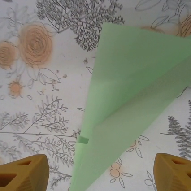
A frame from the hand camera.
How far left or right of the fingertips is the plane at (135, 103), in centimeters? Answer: 3 right
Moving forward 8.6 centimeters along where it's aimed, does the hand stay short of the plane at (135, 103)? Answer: no
